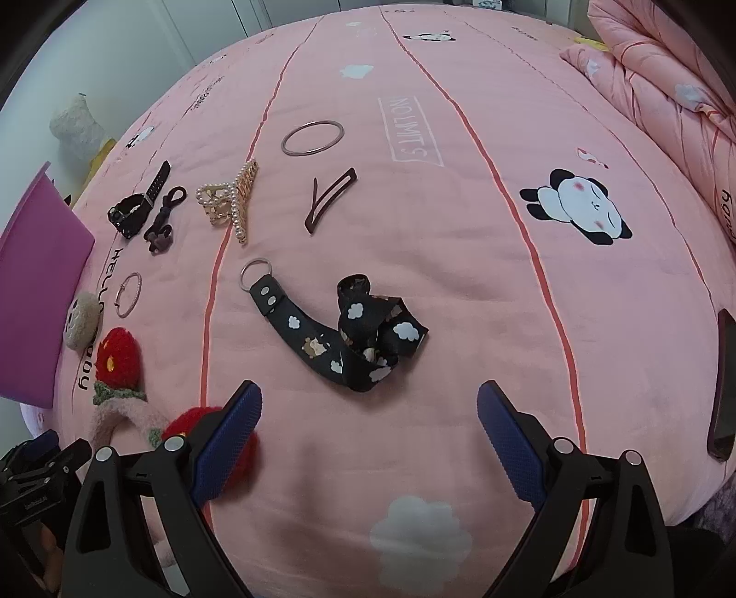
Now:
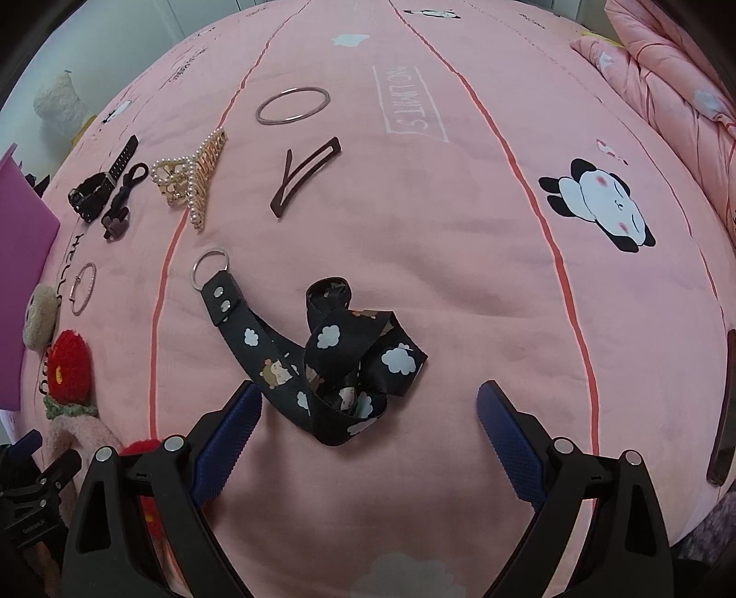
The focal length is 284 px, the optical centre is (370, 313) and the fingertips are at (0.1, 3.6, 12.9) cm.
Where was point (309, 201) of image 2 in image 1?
[334, 220]
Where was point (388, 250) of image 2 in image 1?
[397, 254]
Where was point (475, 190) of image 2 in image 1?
[465, 204]
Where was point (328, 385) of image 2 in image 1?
[355, 347]
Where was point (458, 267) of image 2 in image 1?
[452, 264]
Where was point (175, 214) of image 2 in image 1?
[218, 231]
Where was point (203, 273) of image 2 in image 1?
[249, 277]
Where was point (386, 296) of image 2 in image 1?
[396, 288]
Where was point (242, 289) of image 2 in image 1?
[284, 288]
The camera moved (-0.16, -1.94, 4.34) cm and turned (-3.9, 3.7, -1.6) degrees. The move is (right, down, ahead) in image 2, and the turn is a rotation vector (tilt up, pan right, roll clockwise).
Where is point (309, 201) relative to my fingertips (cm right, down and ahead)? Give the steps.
Match in image 1: (334, 220)
Lens distortion: small
Corrected for the turn = (334, 220) rotated by (3.9, -3.7, 1.6) degrees = (317, 196)
Parallax in x = 317 - 309 = 8 px, too small to triangulate
Depth ≈ 16.1 cm
Right of the camera ≈ -3.7 cm
Down from the camera ≈ -6.9 cm
Offset = (right, down, depth) - fingertips = (-3.7, -6.9, 16.1) - (0.1, 3.6, 12.9) = (-3.8, -10.5, 3.2) cm
Is that point where the fingertips would close? no
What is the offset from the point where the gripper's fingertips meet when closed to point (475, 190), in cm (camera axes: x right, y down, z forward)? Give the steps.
Match in image 1: (465, 204)
Lens distortion: large, but it mostly cancels out here
Corrected for the turn = (465, 204) rotated by (3.9, -3.7, 1.6) degrees = (451, 186)
Parallax in x = 451 - 475 = -24 px
Pixels from centre = 451 - 370 = 81 px
Depth = (focal length × move right - pixels from centre × move ahead) / parallax = (284 × (-0.16) - 81 × 4.34) / (-24) = (-45.44 - 351.54) / (-24) = -396.98 / (-24) = 16.5 cm
Right of the camera ≈ 7.0 cm
Down from the camera ≈ -8.1 cm
Offset = (right, down, depth) - fingertips = (7.0, -8.1, 16.5) - (0.1, 3.6, 12.9) = (6.9, -11.7, 3.6) cm
Is that point where the fingertips would close? no
